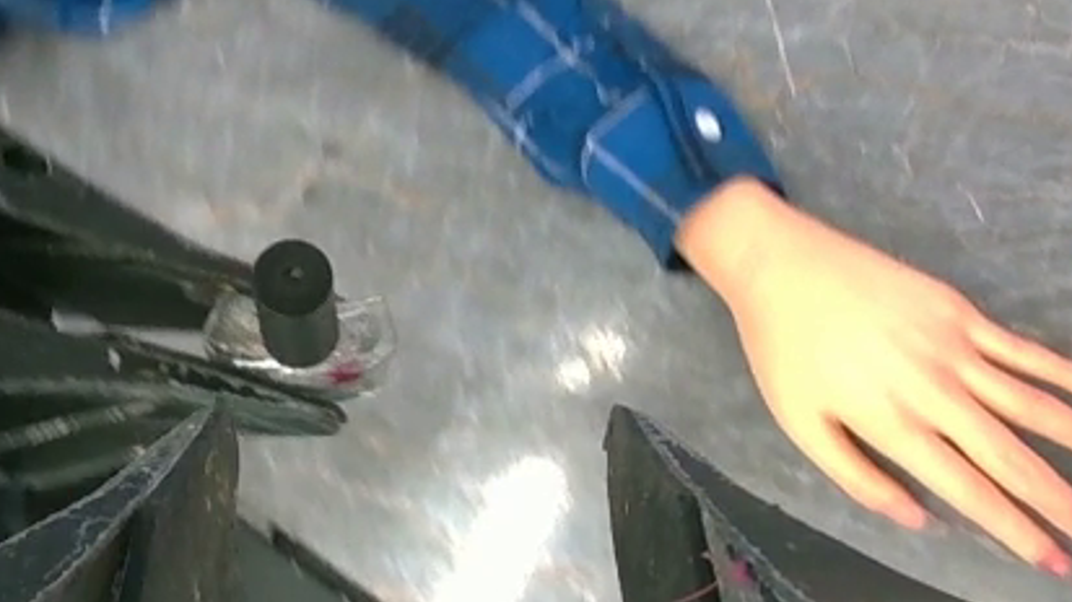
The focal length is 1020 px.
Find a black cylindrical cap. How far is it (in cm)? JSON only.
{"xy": [294, 271], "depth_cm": 17.8}
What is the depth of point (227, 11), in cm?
59.5
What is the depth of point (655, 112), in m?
0.436
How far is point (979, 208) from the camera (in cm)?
42.7
